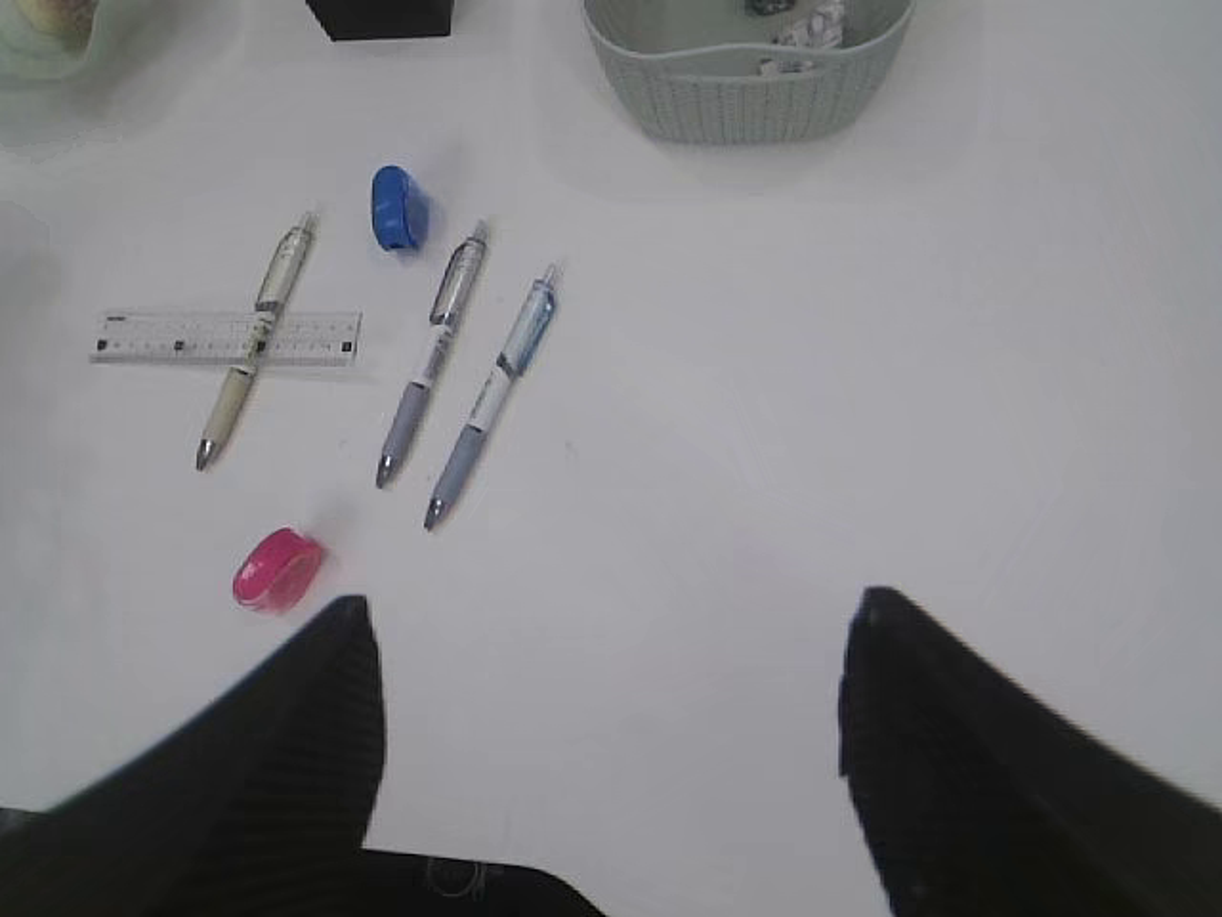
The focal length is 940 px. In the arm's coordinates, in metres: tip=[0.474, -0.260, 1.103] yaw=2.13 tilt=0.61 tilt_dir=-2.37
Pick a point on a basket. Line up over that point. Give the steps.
Basket: pixel (745, 79)
Where the gripper would land: (698, 588)
Error right in the picture ≈ 0.029 m
Error up in the picture ≈ 0.224 m
Picture right, in the arm's axes = (cos(yaw), sin(yaw)) = (cos(2.13), sin(2.13)) = (-0.531, 0.848)
Picture up, in the arm's axes = (-sin(yaw), cos(yaw)) = (-0.848, -0.531)
Move = error right × picture right + error up × picture up = 0.029 × (-0.531, 0.848) + 0.224 × (-0.848, -0.531) = (-0.205, -0.094) m
Goal = tip + move = (0.474, -0.260) + (-0.205, -0.094) = (0.269, -0.354) m
Distance to move = √((-0.205)² + (-0.094)²) = 0.226 m
Lined up before the move (within 0.02 m)? 0.226 ≥ 0.02, so no
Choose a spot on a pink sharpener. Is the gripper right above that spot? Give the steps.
Pink sharpener: pixel (279, 570)
Where the gripper would land: (698, 588)
Error right in the picture ≈ -0.195 m
Error up in the picture ≈ 0.011 m
Picture right, in the arm's axes = (cos(yaw), sin(yaw)) = (cos(2.13), sin(2.13)) = (-0.531, 0.848)
Picture up, in the arm's axes = (-sin(yaw), cos(yaw)) = (-0.848, -0.531)
Move = error right × picture right + error up × picture up = -0.195 × (-0.531, 0.848) + 0.011 × (-0.848, -0.531) = (0.094, -0.171) m
Goal = tip + move = (0.474, -0.260) + (0.094, -0.171) = (0.568, -0.431) m
Distance to move = √(0.094² + (-0.171)²) = 0.195 m
Lined up (within 0.02 m)? 0.195 ≥ 0.02, so no
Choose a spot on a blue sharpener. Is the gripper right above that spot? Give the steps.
Blue sharpener: pixel (398, 209)
Where the gripper would land: (698, 588)
Error right in the picture ≈ -0.146 m
Error up in the picture ≈ 0.191 m
Picture right, in the arm's axes = (cos(yaw), sin(yaw)) = (cos(2.13), sin(2.13)) = (-0.531, 0.848)
Picture up, in the arm's axes = (-sin(yaw), cos(yaw)) = (-0.848, -0.531)
Move = error right × picture right + error up × picture up = -0.146 × (-0.531, 0.848) + 0.191 × (-0.848, -0.531) = (-0.084, -0.225) m
Goal = tip + move = (0.474, -0.260) + (-0.084, -0.225) = (0.390, -0.485) m
Distance to move = √((-0.084)² + (-0.225)²) = 0.240 m
Lined up (within 0.02 m)? 0.240 ≥ 0.02, so no
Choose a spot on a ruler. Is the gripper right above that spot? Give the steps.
Ruler: pixel (226, 339)
Where the gripper would land: (698, 588)
Error right in the picture ≈ -0.247 m
Error up in the picture ≈ 0.133 m
Picture right, in the arm's axes = (cos(yaw), sin(yaw)) = (cos(2.13), sin(2.13)) = (-0.531, 0.848)
Picture up, in the arm's axes = (-sin(yaw), cos(yaw)) = (-0.848, -0.531)
Move = error right × picture right + error up × picture up = -0.247 × (-0.531, 0.848) + 0.133 × (-0.848, -0.531) = (0.018, -0.280) m
Goal = tip + move = (0.474, -0.260) + (0.018, -0.280) = (0.492, -0.540) m
Distance to move = √(0.018² + (-0.280)²) = 0.281 m
Lined up (within 0.02 m)? 0.281 ≥ 0.02, so no
